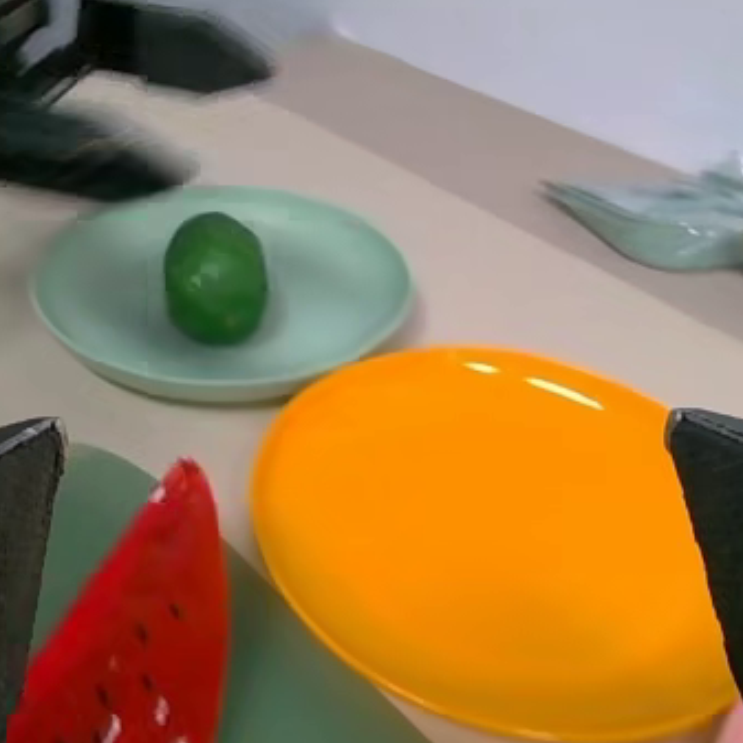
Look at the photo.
Q1. Exceeds 20 millimeters in width: the bumpy dark-green ball?
A1. Yes

Q2. Report the depth value at the bumpy dark-green ball. Answer in millimetres.
A2. 415 millimeters

